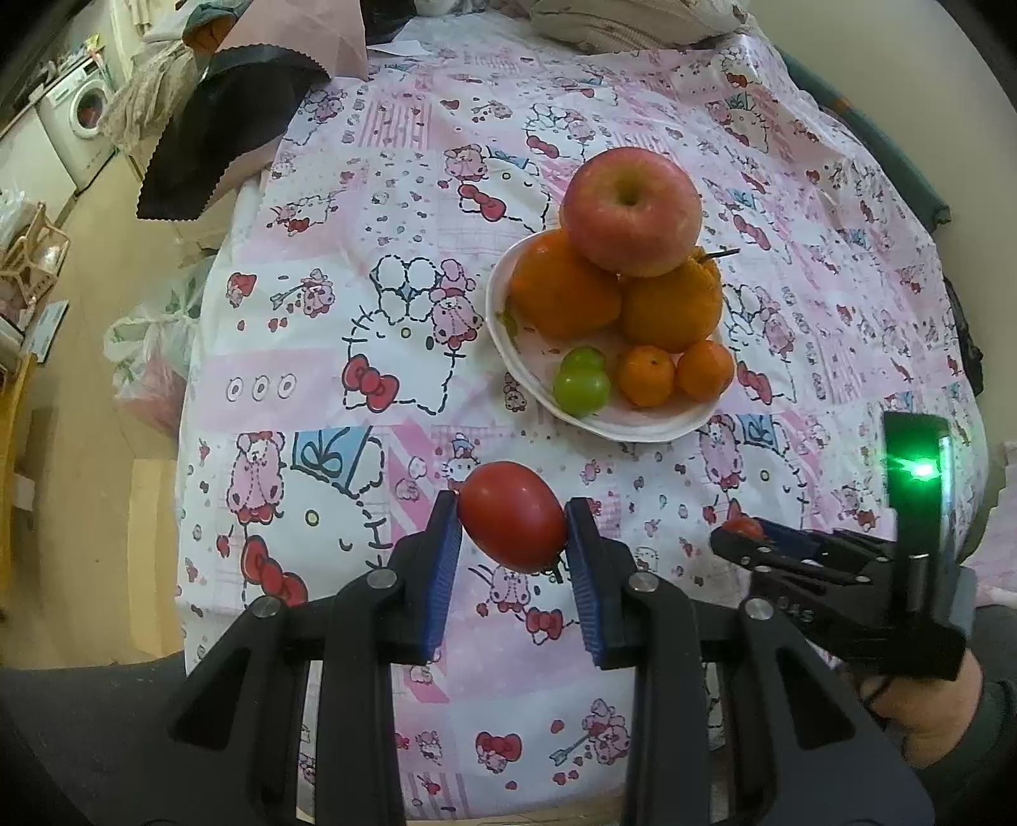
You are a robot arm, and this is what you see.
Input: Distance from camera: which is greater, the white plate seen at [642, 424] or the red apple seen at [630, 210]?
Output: As for the white plate seen at [642, 424] and the red apple seen at [630, 210], the farther away is the white plate.
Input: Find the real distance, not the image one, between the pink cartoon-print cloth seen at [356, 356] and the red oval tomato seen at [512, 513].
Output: The vector from the pink cartoon-print cloth seen at [356, 356] to the red oval tomato seen at [512, 513] has a length of 19.0 centimeters.
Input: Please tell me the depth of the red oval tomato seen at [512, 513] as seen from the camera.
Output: Seen from the camera, the red oval tomato seen at [512, 513] lies at a depth of 10.8 centimeters.
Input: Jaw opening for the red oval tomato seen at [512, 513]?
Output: Edge to edge, the red oval tomato seen at [512, 513] spans 3.7 centimeters.
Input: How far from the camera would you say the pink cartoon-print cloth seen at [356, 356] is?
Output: The camera sees the pink cartoon-print cloth seen at [356, 356] at a depth of 25.2 centimeters.
